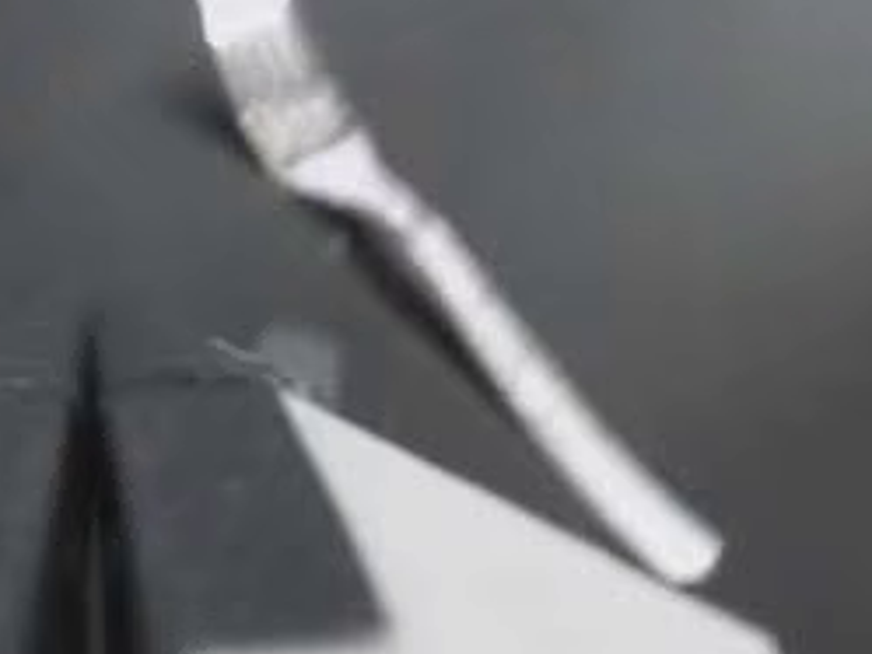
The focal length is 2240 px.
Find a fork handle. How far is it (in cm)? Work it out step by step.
Pixel: (621, 491)
Edge pixels: (385, 210), (703, 578)
Apparent size = √((703 − 385)² + (578 − 210)²) = 486 px
Real size ≈ 9.3 cm
Depth = focal length × real size ÷ apparent size = 2240 × 9.3 ÷ 486 = 42.9 cm
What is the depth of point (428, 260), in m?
0.439
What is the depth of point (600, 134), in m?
0.476
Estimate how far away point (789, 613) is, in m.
0.419
